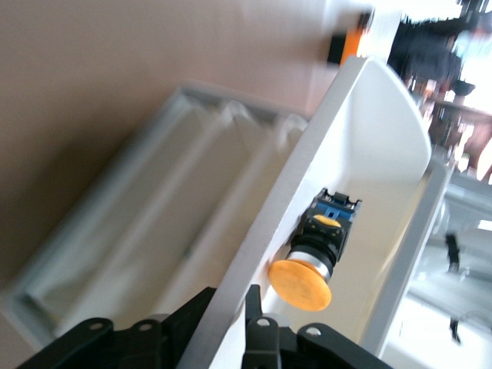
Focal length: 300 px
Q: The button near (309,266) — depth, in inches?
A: From where the picture was taken, the button near (309,266) is about 6.7 inches away.
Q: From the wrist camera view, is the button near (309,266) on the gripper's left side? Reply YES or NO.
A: NO
